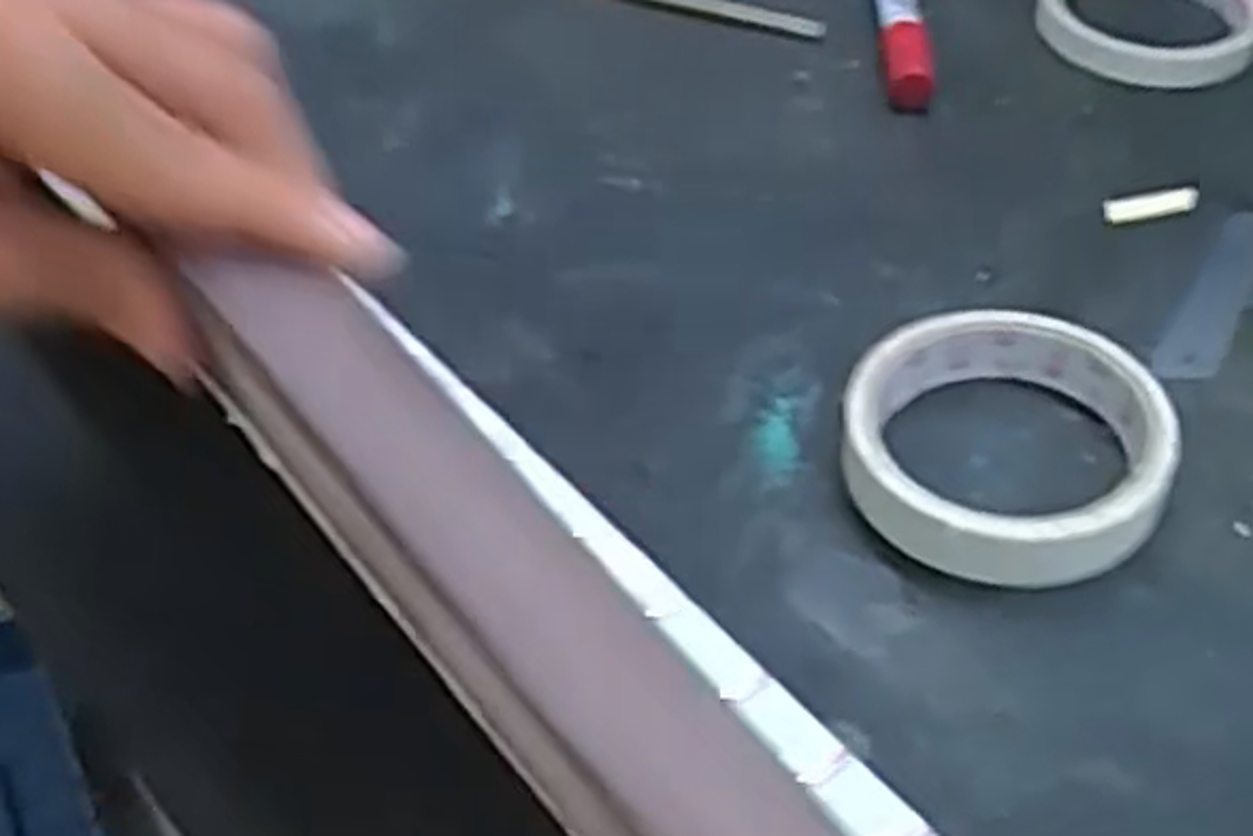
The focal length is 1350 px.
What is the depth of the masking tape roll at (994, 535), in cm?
37.7
